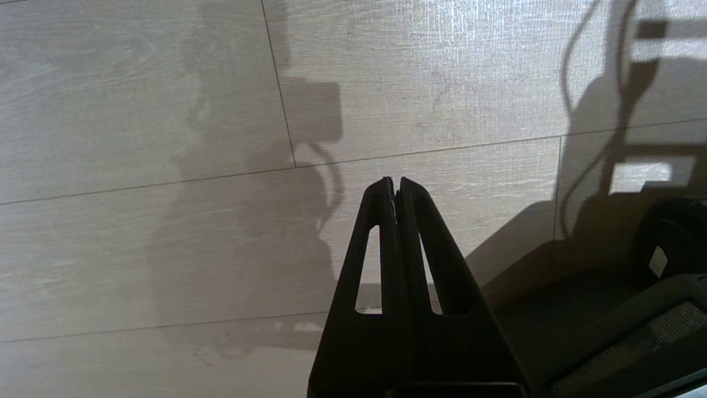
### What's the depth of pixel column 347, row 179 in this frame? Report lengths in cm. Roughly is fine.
Approximately 45 cm.

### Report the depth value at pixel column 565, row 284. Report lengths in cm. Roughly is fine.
Approximately 48 cm.

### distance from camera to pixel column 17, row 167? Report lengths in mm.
Approximately 461 mm.

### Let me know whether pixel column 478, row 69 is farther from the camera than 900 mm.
No.

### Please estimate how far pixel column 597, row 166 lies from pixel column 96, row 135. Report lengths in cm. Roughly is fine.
Approximately 54 cm.

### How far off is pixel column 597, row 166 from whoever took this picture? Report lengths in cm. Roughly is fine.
Approximately 44 cm.

